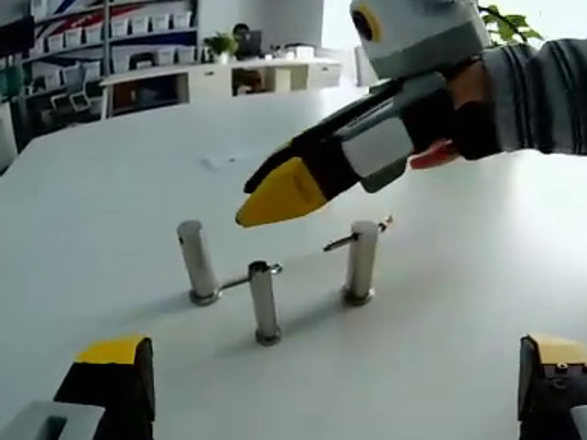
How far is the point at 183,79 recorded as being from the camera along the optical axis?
9.002 ft

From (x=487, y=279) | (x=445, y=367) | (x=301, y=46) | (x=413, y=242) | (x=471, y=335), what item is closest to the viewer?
(x=445, y=367)

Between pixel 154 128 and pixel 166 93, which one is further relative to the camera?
pixel 166 93

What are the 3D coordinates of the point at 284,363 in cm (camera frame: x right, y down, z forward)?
(-0.8, 9.4, 19.9)

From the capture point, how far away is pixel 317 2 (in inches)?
153.81

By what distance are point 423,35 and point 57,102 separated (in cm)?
514.4

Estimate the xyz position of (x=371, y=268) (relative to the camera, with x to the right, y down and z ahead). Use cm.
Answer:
(5.7, 3.6, 23.2)

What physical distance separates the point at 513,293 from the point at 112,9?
5.66 meters

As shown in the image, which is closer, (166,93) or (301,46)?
(301,46)

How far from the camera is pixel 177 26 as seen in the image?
421.7 centimetres

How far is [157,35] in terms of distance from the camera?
4.16 meters

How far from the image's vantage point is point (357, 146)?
162mm

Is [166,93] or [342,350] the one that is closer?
[342,350]

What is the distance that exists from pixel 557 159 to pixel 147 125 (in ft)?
3.39

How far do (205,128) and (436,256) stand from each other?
0.58 meters

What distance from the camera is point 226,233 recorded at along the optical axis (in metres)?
0.33

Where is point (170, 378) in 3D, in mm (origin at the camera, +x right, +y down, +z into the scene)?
(-83, 104, 184)

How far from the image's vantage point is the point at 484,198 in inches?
15.59

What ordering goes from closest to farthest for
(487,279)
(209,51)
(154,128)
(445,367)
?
(445,367), (487,279), (154,128), (209,51)

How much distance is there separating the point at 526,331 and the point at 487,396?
0.08 meters

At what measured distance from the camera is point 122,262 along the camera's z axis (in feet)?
0.94

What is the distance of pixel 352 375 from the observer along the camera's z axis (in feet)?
0.62

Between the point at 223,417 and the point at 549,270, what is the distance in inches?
12.81
